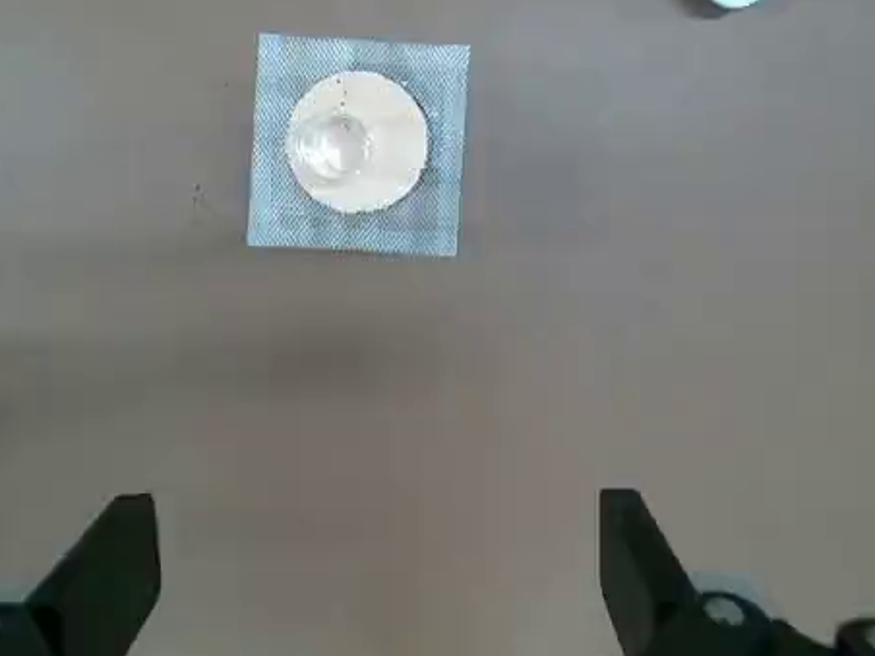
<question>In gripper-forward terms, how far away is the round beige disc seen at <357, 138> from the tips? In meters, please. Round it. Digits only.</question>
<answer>0.29</answer>
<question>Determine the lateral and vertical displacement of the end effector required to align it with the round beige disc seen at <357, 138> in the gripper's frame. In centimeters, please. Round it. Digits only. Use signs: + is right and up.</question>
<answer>(-3, 8)</answer>
